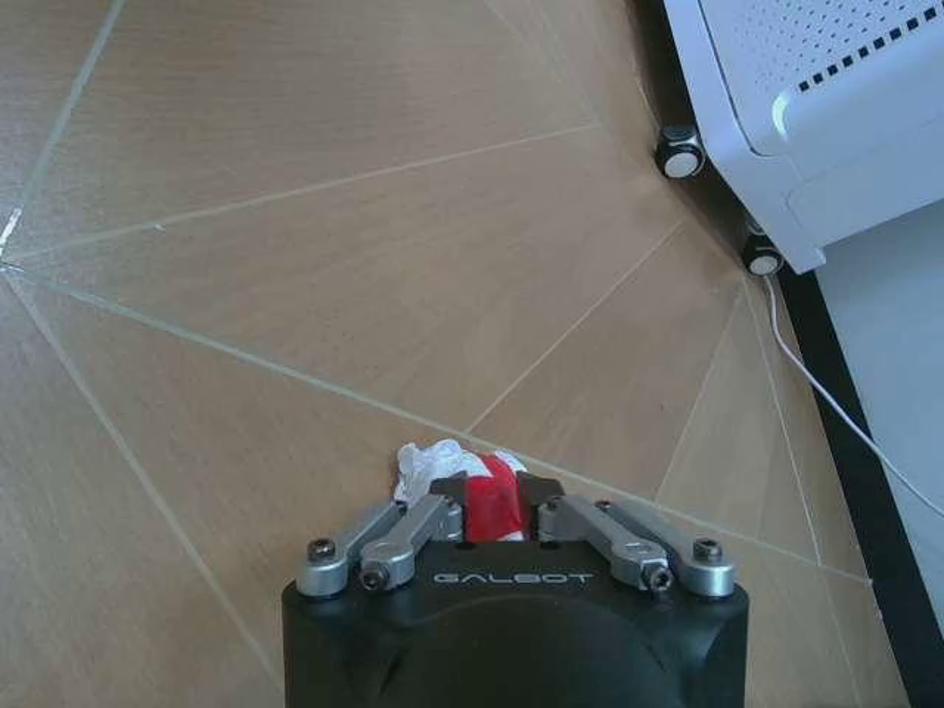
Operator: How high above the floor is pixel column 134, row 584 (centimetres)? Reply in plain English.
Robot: Pixel column 134, row 584 is 0.0 cm above the floor.
